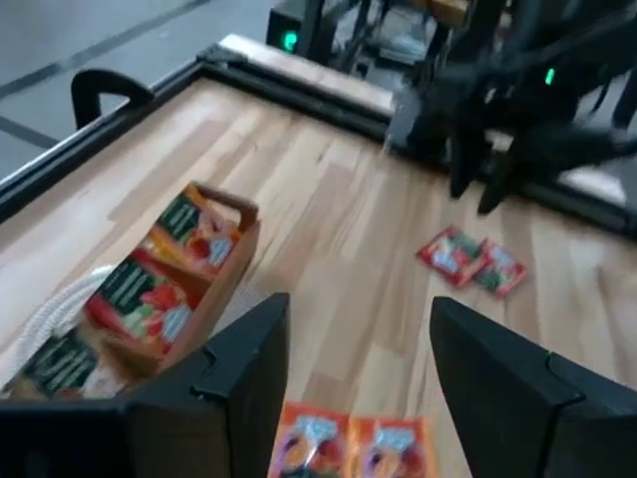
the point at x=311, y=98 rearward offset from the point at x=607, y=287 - 150 mm
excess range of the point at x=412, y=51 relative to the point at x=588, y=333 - 2248 mm
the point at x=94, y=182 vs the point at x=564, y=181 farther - The point at x=564, y=181
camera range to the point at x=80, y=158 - 479 mm
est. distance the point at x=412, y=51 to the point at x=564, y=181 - 2337 mm
